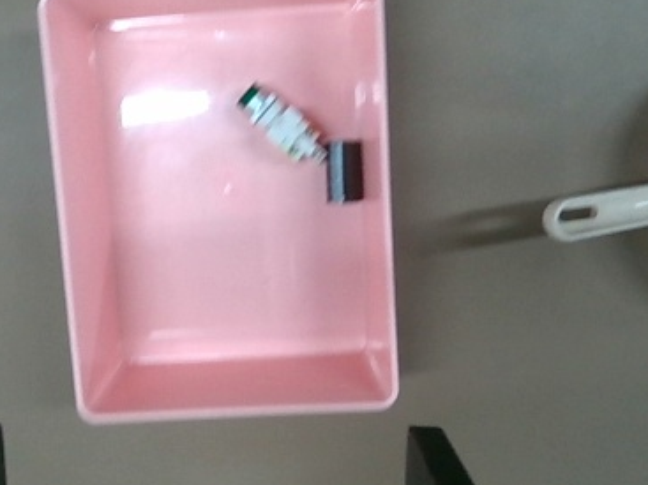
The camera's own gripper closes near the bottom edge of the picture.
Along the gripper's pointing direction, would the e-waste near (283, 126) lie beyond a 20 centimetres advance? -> yes
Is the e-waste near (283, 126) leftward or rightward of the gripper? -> right
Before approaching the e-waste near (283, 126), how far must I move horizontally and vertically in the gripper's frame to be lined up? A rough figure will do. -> 4 centimetres right; 9 centimetres up
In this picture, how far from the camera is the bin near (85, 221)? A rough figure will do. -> 53 centimetres
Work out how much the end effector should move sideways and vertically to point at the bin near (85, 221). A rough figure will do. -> 12 centimetres left; 2 centimetres up
